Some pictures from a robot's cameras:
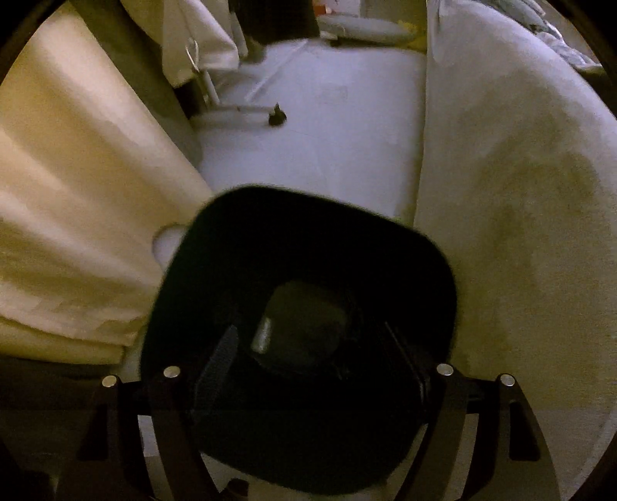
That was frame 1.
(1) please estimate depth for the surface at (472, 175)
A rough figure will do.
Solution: 7 inches
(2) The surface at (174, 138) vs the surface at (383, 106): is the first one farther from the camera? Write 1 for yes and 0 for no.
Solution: 0
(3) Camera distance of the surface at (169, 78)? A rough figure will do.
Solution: 11 inches
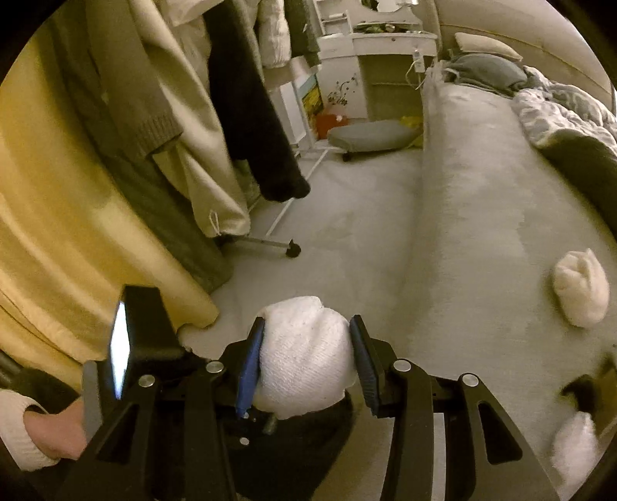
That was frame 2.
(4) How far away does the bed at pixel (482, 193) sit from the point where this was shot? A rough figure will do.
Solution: 9 inches
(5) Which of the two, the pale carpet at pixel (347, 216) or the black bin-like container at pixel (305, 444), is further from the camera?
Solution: the pale carpet
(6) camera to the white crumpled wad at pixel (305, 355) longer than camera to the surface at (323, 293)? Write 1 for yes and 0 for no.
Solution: 0
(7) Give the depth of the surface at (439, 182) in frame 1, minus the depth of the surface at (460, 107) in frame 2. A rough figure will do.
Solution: -5 inches
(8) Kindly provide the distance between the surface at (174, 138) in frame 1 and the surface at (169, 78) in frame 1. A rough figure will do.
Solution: 8 inches
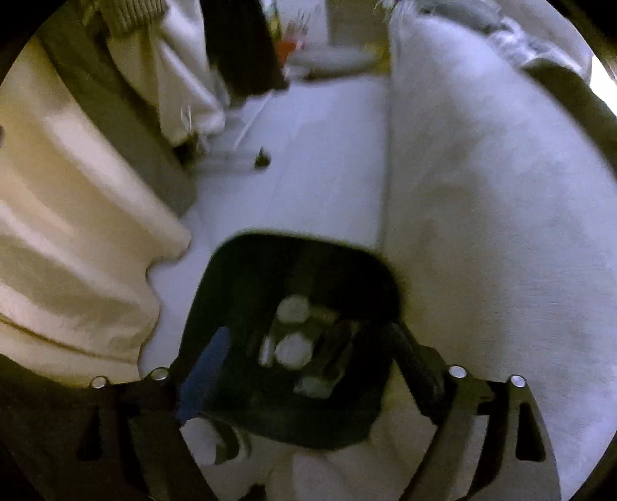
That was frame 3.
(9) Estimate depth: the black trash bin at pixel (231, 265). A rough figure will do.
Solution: 11 inches
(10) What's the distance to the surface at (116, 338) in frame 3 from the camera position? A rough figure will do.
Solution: 16 inches
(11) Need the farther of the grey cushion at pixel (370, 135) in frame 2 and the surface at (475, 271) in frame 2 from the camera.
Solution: the grey cushion at pixel (370, 135) in frame 2
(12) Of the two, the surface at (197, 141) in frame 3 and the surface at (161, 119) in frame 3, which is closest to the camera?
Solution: the surface at (161, 119) in frame 3
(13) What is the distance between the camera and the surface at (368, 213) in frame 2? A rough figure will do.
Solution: 34 inches
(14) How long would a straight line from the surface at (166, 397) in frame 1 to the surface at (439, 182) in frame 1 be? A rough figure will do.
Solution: 14 inches
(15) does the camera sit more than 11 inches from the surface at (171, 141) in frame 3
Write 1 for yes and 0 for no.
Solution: 1
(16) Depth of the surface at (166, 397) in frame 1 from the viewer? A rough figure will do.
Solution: 2 inches
